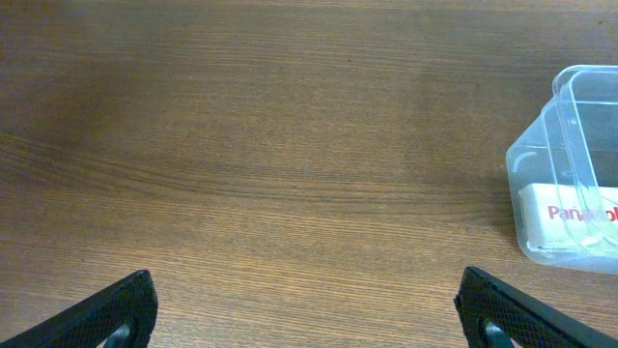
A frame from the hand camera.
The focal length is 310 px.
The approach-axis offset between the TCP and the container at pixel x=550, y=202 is 0.147 m.
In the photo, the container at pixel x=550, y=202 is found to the right of the gripper.
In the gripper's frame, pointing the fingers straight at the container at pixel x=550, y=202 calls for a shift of 0.197 m right and 0.059 m down.
